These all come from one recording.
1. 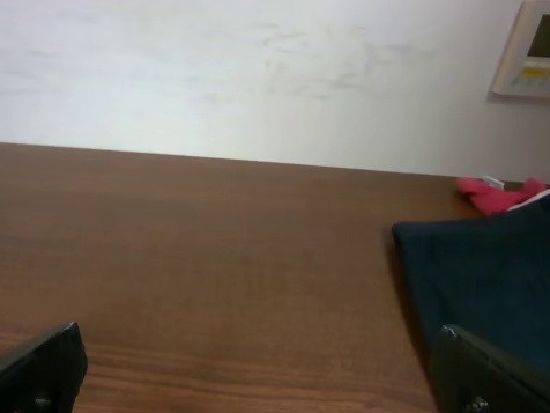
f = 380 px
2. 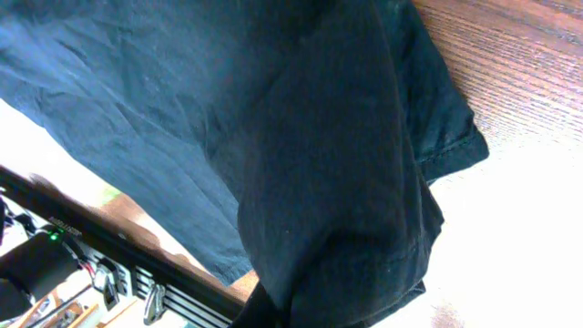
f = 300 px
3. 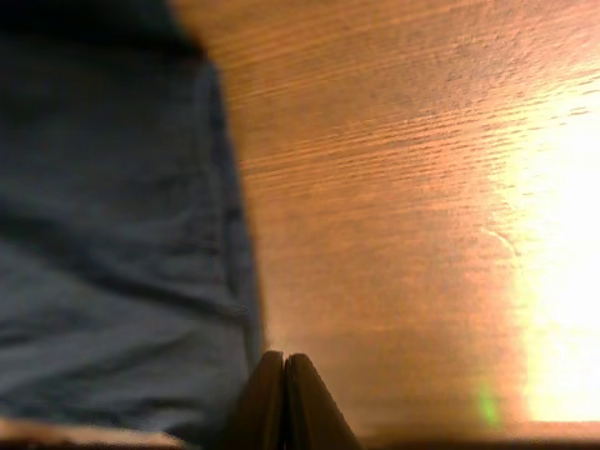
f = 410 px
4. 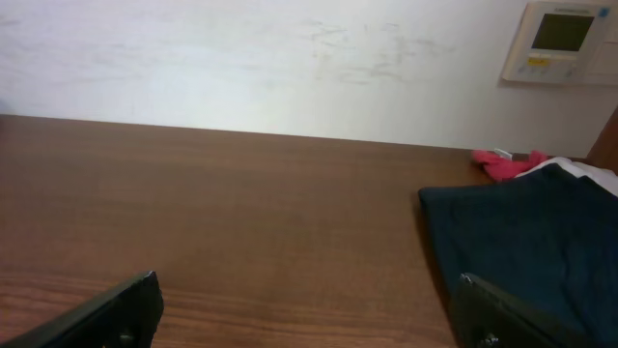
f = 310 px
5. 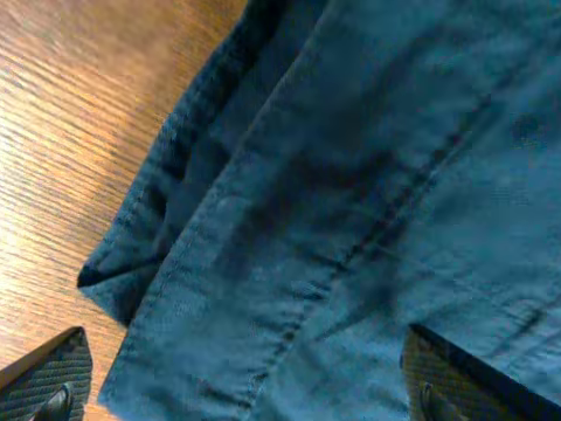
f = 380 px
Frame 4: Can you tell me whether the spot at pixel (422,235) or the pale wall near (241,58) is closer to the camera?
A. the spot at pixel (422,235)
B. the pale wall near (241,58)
A

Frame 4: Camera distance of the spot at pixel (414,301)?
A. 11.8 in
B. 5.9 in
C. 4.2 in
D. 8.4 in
A

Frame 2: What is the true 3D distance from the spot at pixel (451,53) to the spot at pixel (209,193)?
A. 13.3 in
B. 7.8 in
B

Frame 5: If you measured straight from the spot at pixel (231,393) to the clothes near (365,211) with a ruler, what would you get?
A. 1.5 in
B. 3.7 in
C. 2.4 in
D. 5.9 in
C

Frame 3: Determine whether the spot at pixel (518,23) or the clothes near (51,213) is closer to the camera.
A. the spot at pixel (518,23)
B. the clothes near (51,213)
A

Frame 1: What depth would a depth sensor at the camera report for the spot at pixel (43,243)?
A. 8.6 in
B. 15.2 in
B

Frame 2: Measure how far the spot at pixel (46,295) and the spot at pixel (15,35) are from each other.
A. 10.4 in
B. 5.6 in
A

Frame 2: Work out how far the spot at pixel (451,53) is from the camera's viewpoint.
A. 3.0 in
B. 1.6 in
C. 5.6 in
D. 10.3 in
C

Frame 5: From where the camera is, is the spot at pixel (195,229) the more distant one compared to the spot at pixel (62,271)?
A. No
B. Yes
A

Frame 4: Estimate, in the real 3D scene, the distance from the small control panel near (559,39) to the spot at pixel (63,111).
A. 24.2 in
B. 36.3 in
B

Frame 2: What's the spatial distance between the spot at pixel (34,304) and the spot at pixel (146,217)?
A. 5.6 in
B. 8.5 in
A

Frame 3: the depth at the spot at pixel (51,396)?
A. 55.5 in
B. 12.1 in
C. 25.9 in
B

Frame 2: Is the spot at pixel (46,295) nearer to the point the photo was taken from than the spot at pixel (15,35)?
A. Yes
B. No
B

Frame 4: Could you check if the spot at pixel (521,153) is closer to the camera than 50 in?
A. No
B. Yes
B

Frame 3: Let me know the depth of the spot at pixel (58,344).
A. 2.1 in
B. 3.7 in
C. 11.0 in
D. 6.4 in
C

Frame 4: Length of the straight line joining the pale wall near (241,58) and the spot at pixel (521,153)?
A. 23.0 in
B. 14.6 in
A

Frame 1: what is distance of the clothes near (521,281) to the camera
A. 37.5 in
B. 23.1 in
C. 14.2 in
C

